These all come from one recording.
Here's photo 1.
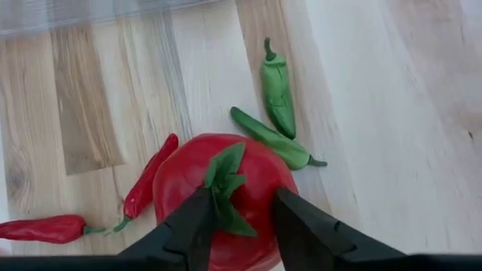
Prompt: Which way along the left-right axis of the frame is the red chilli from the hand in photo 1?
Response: left

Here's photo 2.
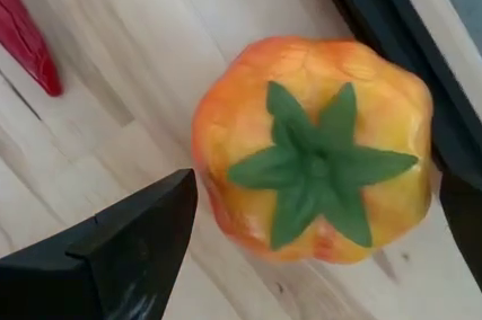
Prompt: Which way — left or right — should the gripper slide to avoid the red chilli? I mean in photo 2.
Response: right

